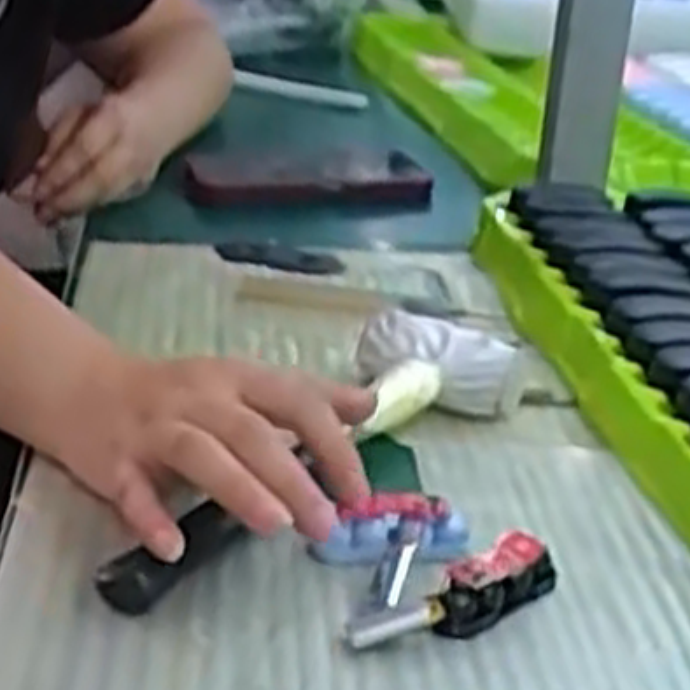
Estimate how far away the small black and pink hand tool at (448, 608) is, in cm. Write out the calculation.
Edges: (354, 650), (542, 541)
Physical size across the line of sight ≈ 7.9 cm
Size in pixels = √((542 − 354)² + (650 − 541)²) = 217 px
Focal length ≈ 1390 px
Depth = focal length × physical size / size in pixels = 1390 × 7.9 / 217 = 50.6 cm
